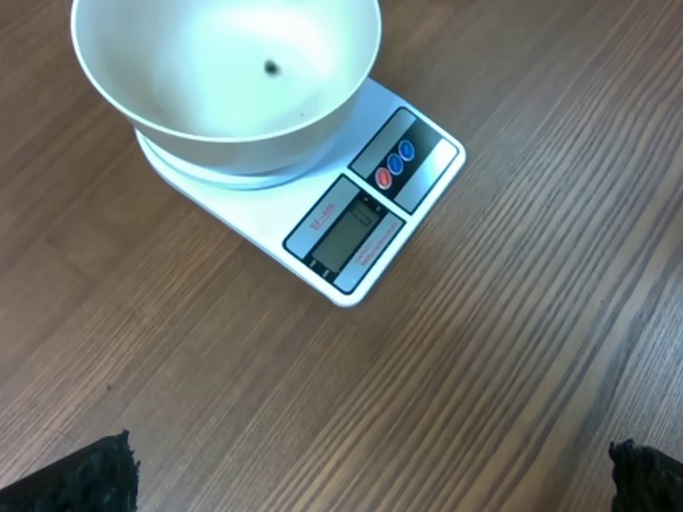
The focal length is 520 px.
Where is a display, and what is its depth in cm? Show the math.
Location: (332, 252)
Endpoints: (323, 265), (369, 206)
Size in pixels = sqrt((369 - 323)^2 + (265 - 206)^2) = 75 px
Actual size ≈ 5.1 cm
Depth = focal length * actual size / size in pixels = 520 * 5.1 / 75 = 35.4 cm
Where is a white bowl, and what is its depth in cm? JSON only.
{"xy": [231, 76], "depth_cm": 34.4}
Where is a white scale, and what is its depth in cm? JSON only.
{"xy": [329, 214], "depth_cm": 34.0}
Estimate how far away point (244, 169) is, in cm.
29.5
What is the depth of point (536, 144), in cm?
40.5
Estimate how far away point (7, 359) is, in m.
0.308
